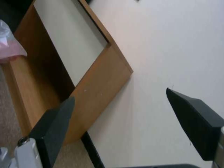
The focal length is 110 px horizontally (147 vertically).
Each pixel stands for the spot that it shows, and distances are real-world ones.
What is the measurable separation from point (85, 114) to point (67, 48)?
0.759 ft

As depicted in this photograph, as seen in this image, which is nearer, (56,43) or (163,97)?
(56,43)

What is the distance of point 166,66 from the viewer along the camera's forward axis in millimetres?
570

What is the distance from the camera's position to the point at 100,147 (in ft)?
2.159

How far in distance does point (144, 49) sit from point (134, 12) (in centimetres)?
17.7

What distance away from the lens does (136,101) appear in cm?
60.6

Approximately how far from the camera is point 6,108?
0.442 m

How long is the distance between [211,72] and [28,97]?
2.626ft

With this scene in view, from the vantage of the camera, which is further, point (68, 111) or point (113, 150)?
point (113, 150)

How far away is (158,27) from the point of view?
1.971 ft

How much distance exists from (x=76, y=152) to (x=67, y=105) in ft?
1.893

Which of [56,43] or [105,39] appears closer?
[105,39]

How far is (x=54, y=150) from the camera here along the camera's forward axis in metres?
0.082

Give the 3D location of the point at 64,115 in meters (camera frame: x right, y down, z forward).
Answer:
(-0.042, 0.021, 0.101)

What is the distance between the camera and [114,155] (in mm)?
623

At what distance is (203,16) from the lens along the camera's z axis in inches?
20.98

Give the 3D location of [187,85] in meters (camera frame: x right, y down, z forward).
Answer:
(0.353, 0.003, 0.532)
